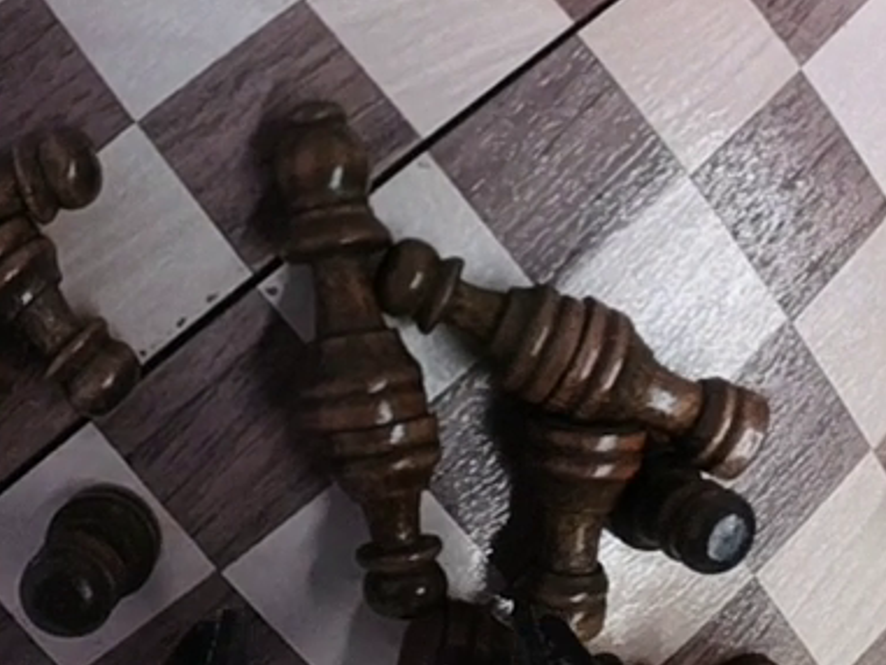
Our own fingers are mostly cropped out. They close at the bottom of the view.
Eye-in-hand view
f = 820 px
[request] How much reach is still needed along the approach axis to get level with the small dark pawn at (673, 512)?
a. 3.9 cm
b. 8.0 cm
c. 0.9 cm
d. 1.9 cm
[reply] c. 0.9 cm
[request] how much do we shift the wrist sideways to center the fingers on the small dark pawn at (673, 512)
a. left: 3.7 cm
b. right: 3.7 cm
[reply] b. right: 3.7 cm
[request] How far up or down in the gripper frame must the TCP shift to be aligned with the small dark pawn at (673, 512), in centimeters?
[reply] Up: 1.5 cm.
